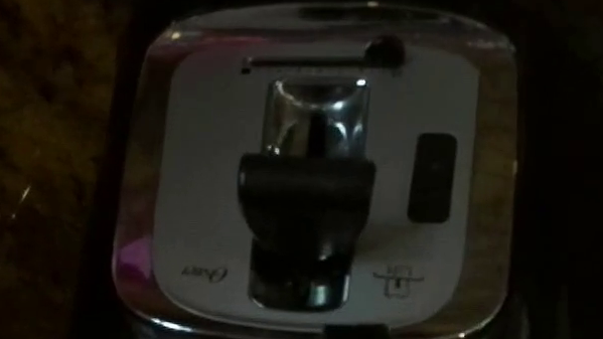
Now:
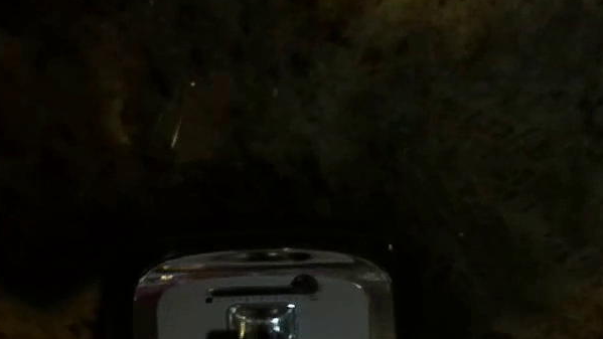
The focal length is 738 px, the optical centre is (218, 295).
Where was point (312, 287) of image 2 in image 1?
[396, 58]
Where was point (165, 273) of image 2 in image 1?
[188, 30]
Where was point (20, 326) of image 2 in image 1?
[35, 153]
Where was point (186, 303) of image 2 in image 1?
[213, 72]
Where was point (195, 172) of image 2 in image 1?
out of view
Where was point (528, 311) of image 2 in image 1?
out of view
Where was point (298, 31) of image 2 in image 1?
out of view
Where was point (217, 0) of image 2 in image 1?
out of view
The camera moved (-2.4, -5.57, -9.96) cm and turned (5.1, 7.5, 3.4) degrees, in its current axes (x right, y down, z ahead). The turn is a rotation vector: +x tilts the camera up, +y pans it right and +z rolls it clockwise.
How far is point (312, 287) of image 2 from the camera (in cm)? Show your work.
Same point in image 1: (396, 58)
Lens distortion: small
With the camera's turn undone = (396, 58) rotated by (-5.1, -7.5, -3.4) degrees = (282, 126)
Disparity in y = 126 − 287 = -161 px
Pixels from centre = 126 − 295 = -169 px
Depth = (focal length × move down − pixels from centre × move ahead) / disparity = (738 × (-5.57) − (-169) × (-9.96)) / (-161) = (-4110.66 − 1683.24) / (-161) = -5793.9 / (-161) = 36.0 cm
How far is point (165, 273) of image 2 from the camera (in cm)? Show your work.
Same point in image 1: (188, 30)
Lens distortion: small
With the camera's turn undone = (188, 30) rotated by (-5.1, -7.5, -3.4) degrees = (79, 104)
Disparity in y = 104 − 273 = -169 px
Pixels from centre = 104 − 295 = -191 px
Depth = (focal length × move down − pixels from centre × move ahead) / disparity = (738 × (-5.57) − (-191) × (-9.96)) / (-169) = (-4110.66 − 1902.36) / (-169) = -6013.02 / (-169) = 35.6 cm
